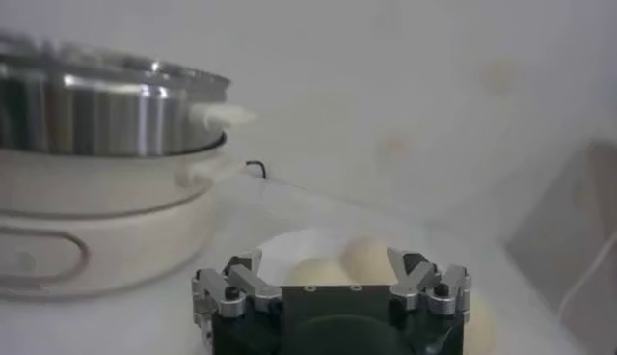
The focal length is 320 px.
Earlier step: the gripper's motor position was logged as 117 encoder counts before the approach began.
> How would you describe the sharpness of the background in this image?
The background appears soft and somewhat blurred.
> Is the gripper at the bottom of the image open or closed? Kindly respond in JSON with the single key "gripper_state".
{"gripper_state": "open"}
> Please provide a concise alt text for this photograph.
A robotic gripper faces pale, rounded items on a white surface, with a stacked metal and white cooking appliance to the left.
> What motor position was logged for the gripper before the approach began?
The logged motor position was 117 encoder counts.
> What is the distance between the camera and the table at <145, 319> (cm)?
Approx. 29.7 cm.
